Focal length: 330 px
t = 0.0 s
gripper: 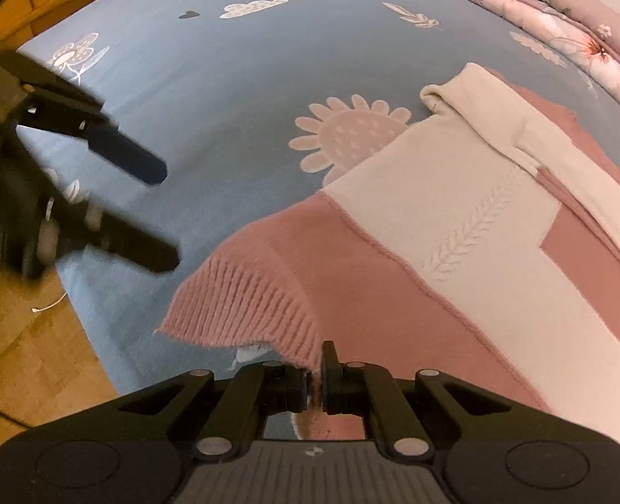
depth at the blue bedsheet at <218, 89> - 333 mm
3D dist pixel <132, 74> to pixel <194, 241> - 313 mm
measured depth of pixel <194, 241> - 235 mm
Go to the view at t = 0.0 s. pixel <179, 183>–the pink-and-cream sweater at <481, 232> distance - 252 mm
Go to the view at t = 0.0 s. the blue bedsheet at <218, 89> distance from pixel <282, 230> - 208 mm
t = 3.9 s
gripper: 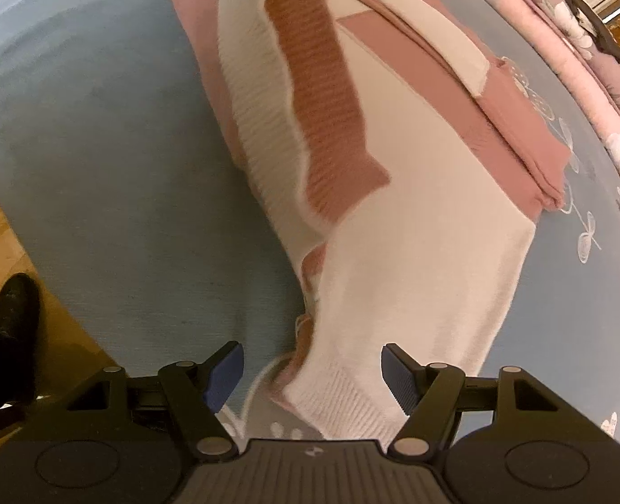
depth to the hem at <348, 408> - 166 mm
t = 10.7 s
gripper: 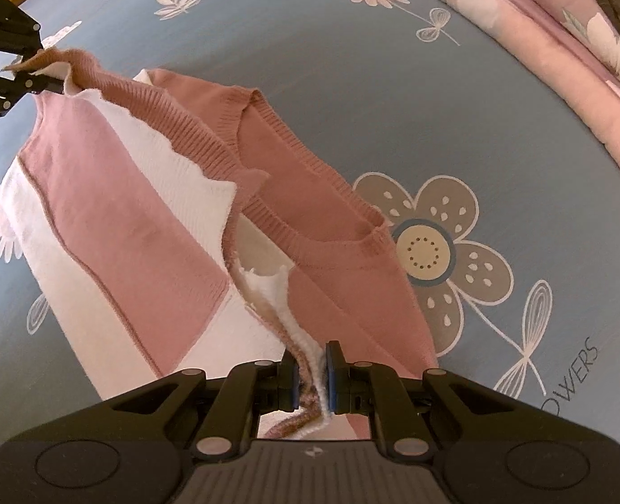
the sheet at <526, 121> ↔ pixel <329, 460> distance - 476 mm
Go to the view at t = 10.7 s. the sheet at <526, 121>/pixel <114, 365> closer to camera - pixel <114, 365>
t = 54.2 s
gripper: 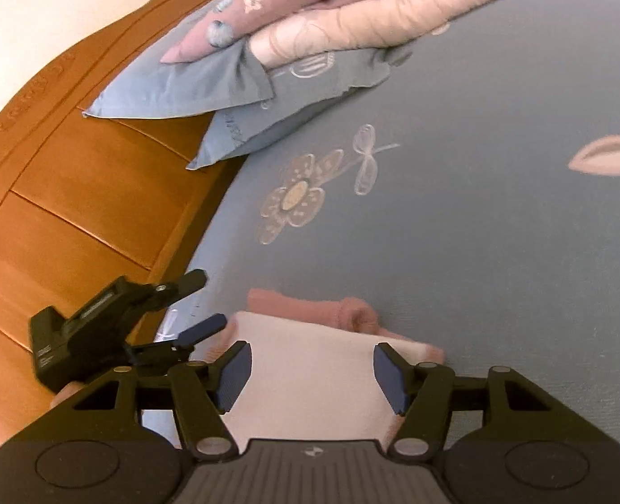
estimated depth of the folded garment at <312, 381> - 226 mm
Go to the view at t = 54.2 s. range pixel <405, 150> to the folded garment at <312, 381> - 233 mm
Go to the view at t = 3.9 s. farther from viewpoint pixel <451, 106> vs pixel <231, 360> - pixel <451, 106>
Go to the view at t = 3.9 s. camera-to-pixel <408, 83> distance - 267 mm
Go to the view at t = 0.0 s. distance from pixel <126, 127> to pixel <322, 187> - 229 mm
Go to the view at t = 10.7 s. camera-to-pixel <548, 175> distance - 333 mm
